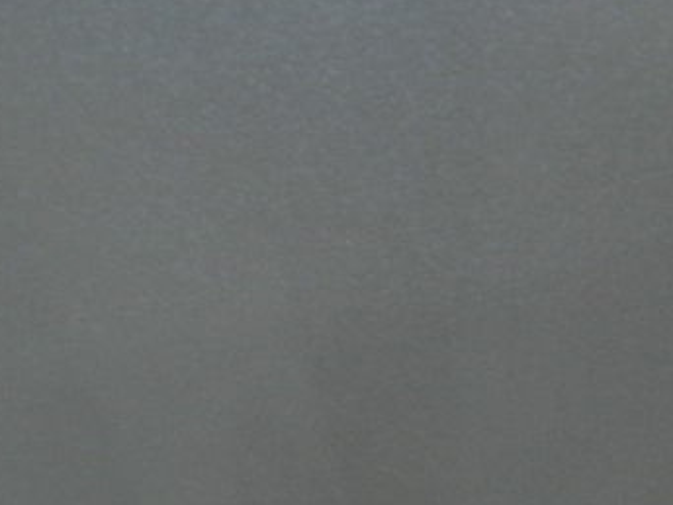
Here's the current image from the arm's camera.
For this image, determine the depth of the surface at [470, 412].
about 0.146 m

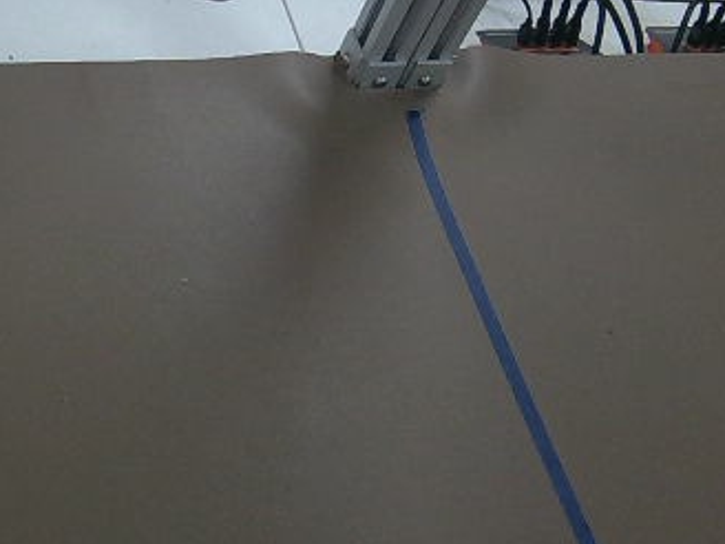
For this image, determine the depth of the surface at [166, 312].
about 0.522 m

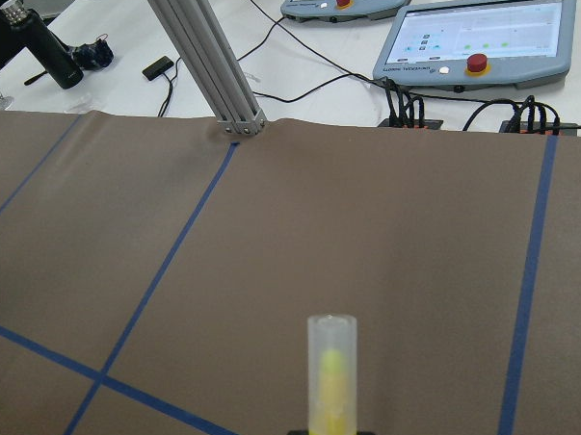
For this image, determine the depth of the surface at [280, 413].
about 0.405 m

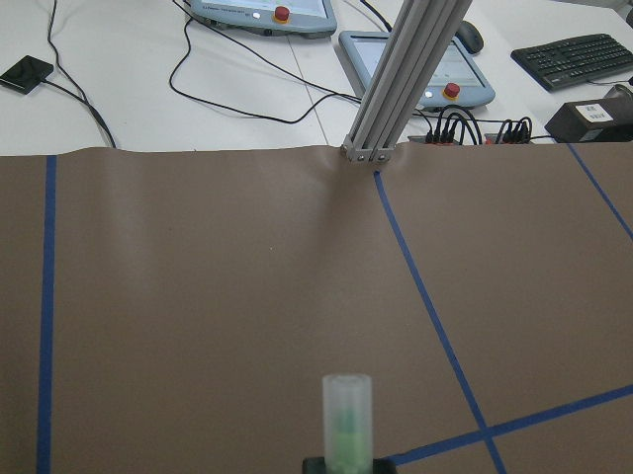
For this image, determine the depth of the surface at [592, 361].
about 0.558 m

